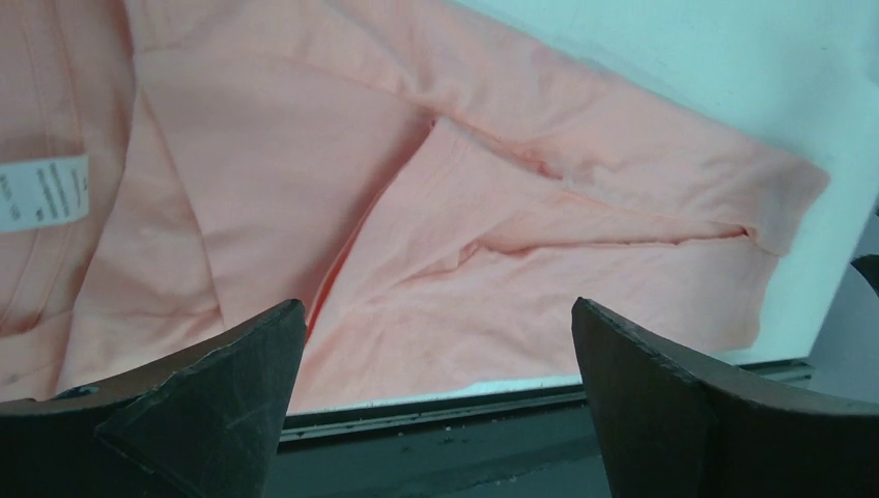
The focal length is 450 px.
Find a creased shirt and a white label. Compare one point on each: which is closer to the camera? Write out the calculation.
Creased shirt: at (519, 271), depth: about 32.8 cm
White label: at (41, 193), depth: about 17.3 cm
Depths: 17.3 < 32.8
Closer to the camera: white label
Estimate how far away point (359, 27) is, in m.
0.22
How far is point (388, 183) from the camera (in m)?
0.26
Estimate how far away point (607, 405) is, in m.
0.12
